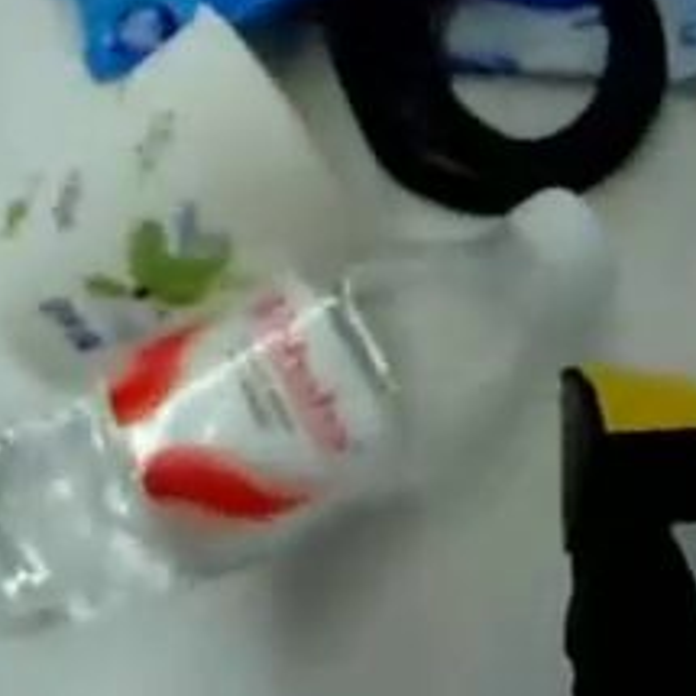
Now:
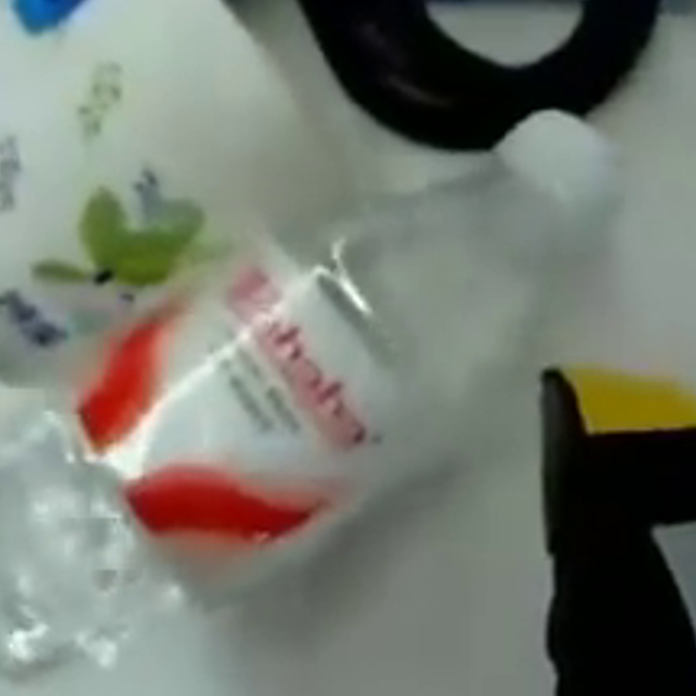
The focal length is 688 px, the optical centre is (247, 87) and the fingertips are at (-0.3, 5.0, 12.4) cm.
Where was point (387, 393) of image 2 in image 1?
[373, 409]
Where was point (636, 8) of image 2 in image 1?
[644, 91]
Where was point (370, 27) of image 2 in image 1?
[399, 97]
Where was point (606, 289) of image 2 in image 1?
[598, 346]
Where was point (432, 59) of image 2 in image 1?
[453, 130]
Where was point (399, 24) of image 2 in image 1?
[426, 96]
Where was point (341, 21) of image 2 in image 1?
[373, 90]
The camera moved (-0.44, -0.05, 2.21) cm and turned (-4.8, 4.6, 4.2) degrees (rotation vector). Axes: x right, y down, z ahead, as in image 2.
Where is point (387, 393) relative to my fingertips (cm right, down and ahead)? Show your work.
Match in image 1: (373, 409)
Lens distortion: too large to triangulate
Depth by eye ≈ 10.5 cm
Right of the camera ≈ 2.3 cm
Down from the camera ≈ 5.1 cm
Offset = (right, down, depth) - fingertips = (2.3, 5.1, 10.5) - (-0.3, 5.0, 12.4) = (2.6, 0.1, -1.9) cm
Would the fingertips close on that exact spot? maybe
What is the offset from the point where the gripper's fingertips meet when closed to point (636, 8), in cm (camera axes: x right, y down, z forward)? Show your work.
Match in image 1: (644, 91)
Lens distortion: large, but it has little effect on this depth
Corrected for the turn = (644, 91) rotated by (4.8, -4.6, -4.2) degrees = (572, 8)
Disparity in x = 572 - 636 = -64 px
Pixels from centre = 572 - 247 = 325 px
Depth = (focal length × move right - pixels from centre × move ahead) / disparity = (688 × (-0.44) - 325 × 2.21) / (-64) = (-302.72 - 718.25) / (-64) = -1020.97 / (-64) = 16.0 cm
Right of the camera ≈ 10.3 cm
Down from the camera ≈ -2.1 cm
Offset = (right, down, depth) - fingertips = (10.3, -2.1, 16.0) - (-0.3, 5.0, 12.4) = (10.6, -7.1, 3.6) cm
Would the fingertips close on that exact spot? no
